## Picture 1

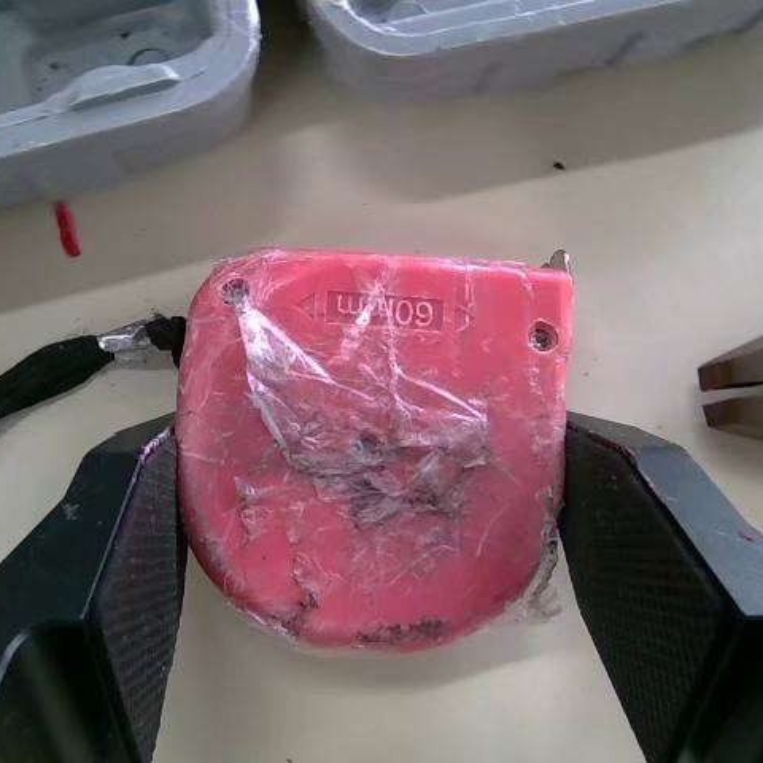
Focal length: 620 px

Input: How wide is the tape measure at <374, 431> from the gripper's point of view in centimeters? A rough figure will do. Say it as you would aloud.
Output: six centimetres
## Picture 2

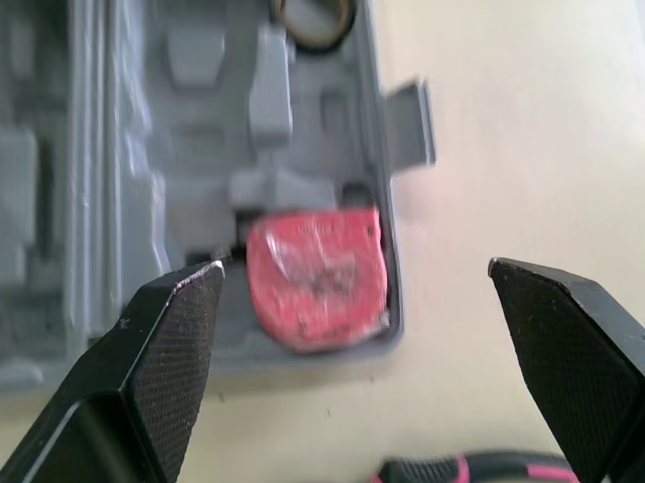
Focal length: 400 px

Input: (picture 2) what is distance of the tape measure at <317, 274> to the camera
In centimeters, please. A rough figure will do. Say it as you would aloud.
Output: sixteen centimetres
